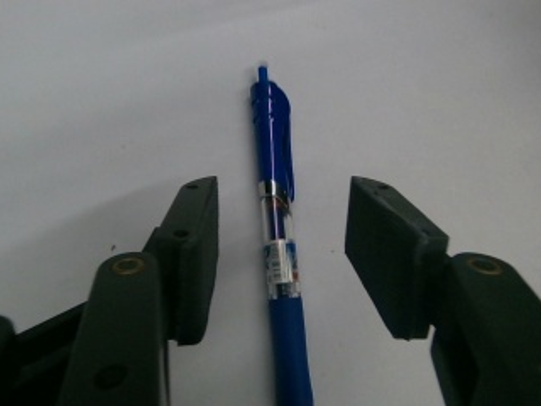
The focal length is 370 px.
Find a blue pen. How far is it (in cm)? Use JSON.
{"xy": [269, 100], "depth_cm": 14.8}
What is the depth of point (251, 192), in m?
0.146
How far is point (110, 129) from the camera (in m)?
0.136
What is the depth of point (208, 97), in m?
0.151
